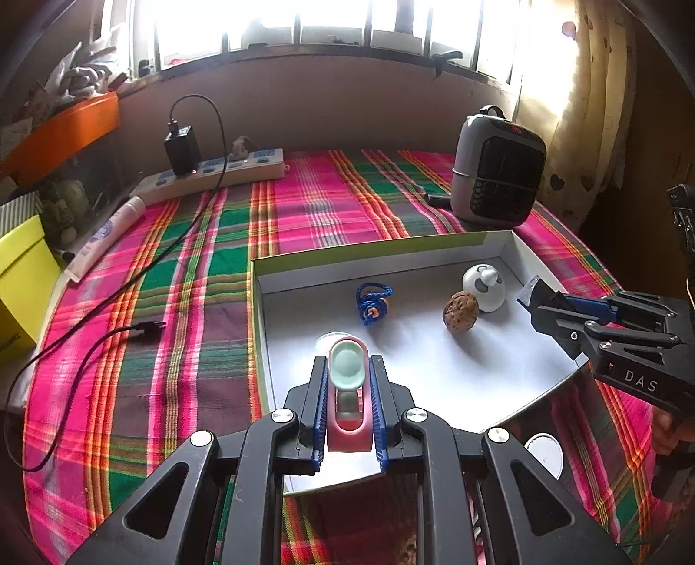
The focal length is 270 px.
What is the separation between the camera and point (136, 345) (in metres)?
0.160

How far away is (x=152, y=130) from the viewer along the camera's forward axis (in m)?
0.338

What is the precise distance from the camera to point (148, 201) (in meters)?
0.303

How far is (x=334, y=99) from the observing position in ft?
1.374

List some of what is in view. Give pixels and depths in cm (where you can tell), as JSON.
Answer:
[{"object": "white round gadget", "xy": [484, 281], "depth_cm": 19.4}, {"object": "pink clip", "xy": [349, 400], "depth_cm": 10.1}, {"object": "power strip", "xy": [209, 176], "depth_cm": 31.7}, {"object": "plaid cloth", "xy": [196, 278], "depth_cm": 20.9}, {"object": "blue ring toy", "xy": [372, 302]}, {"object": "white disc", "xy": [545, 450], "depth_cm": 9.6}]

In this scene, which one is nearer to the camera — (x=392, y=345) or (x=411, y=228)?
(x=392, y=345)

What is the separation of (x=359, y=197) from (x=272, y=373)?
0.239m

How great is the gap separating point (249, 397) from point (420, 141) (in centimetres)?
59.3

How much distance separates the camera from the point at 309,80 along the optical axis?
38.1 centimetres

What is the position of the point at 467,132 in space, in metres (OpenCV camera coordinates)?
(0.126, -0.171, 0.223)

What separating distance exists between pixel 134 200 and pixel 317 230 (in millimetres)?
271

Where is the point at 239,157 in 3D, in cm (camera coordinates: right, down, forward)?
(-16.3, -20.8, 34.3)

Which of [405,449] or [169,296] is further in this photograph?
[169,296]

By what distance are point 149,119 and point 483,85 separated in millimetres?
745

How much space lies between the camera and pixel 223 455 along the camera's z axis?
61 millimetres

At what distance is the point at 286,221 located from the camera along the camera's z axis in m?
0.270

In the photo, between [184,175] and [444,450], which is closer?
[444,450]

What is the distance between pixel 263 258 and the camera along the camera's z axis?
0.580ft
